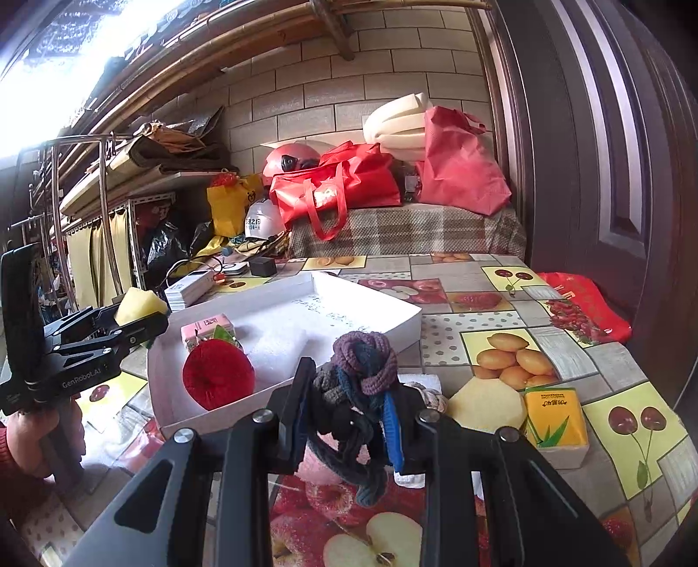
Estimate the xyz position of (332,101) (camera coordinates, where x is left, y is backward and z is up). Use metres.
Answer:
(0.056, -0.942, 0.842)

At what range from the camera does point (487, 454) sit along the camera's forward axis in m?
0.061

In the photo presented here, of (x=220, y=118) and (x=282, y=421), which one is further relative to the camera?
(x=220, y=118)

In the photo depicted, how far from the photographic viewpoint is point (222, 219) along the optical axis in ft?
3.169

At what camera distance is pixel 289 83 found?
0.936m

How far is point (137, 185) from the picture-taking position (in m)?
0.746

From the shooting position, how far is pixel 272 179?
2.924 feet

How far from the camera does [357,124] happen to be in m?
0.963

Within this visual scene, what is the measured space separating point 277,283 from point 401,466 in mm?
418

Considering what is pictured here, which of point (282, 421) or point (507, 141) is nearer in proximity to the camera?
point (282, 421)

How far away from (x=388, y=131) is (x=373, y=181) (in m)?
0.195

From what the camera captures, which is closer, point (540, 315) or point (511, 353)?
point (511, 353)

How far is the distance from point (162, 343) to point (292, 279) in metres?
0.247

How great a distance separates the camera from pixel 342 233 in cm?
81.4

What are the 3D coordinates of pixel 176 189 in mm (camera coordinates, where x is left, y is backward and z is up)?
(822, -1052, 518)

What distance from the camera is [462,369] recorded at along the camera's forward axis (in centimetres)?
26.1

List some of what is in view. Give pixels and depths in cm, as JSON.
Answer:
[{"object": "red plush apple", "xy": [218, 375], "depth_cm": 20.3}, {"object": "yellow tissue pack", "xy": [554, 419], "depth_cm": 13.9}, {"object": "pink packet", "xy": [205, 329], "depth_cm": 31.8}, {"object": "box", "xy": [375, 312], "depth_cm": 37.1}]

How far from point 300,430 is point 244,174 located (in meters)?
1.325
